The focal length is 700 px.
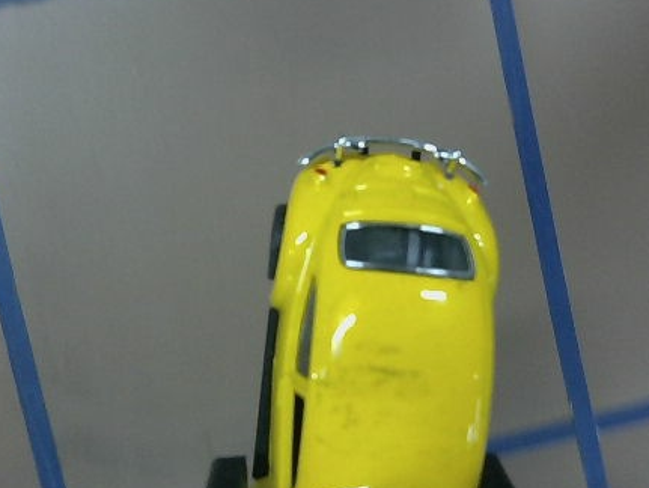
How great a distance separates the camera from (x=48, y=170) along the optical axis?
0.297m

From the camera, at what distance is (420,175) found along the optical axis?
153mm

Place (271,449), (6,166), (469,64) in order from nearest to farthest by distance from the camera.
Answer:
(271,449), (6,166), (469,64)

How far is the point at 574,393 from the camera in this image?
0.328 metres

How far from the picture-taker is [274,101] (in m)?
0.307

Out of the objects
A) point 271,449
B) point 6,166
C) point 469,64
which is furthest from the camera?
point 469,64

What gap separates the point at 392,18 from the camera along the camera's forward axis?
31.1 centimetres

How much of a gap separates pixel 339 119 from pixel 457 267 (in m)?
0.179

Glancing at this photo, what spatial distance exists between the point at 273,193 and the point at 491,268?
6.85 inches

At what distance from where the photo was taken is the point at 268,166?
0.308 m

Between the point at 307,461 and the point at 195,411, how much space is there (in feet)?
0.597

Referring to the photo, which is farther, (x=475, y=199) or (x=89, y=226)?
(x=89, y=226)

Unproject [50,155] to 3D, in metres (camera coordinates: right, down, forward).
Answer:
(-0.118, -0.038, 0.297)

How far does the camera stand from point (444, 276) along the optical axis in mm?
143

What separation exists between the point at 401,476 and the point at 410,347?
2.5 centimetres

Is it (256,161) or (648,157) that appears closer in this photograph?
(256,161)

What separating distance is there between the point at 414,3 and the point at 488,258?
19.9 cm

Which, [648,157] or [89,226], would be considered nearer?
[89,226]

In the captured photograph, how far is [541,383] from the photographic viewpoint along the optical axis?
12.81 inches

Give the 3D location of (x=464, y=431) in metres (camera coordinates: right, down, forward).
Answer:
(0.027, 0.037, 0.138)

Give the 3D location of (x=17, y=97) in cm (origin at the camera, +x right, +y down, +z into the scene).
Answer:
(-13.2, -6.3, 29.5)

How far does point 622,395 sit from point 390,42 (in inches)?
7.73

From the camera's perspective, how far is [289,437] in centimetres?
14.3
